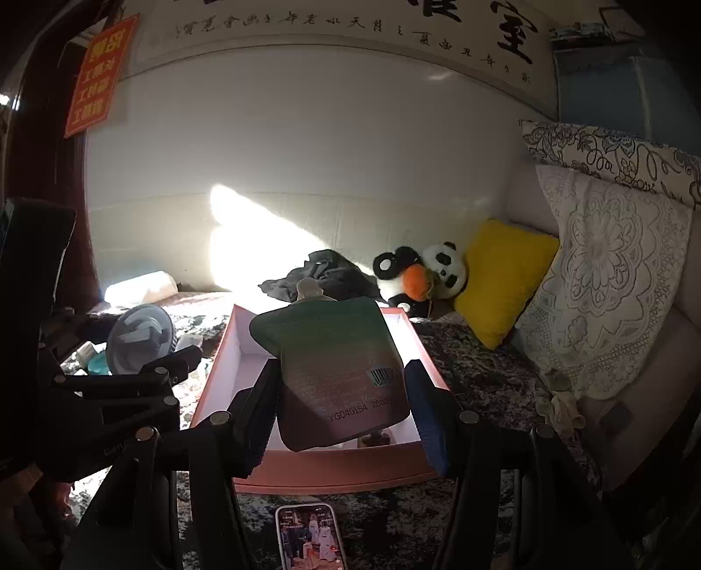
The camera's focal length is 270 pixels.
Question: How far is point (433, 424) from where the picture was taken? Give it in m. Round it.
Answer: 0.08 m

Question: checking depth order, point (276, 258) or point (374, 461) nearer the camera?
Answer: point (374, 461)

Question: How far does point (362, 283) lie from the point of view of this shot? Give it in m. Round it.
Answer: 0.90 m

Question: Let me know the depth of point (136, 393). Give it in m. Round it.
Answer: 0.09 m

Question: What depth would a depth sensor at the camera report for point (534, 194)? Give it in m. Round it.
Answer: 0.68 m

Question: Q: distance between point (297, 229) and point (276, 258)? Give it in m. Round it.
Answer: 0.12 m

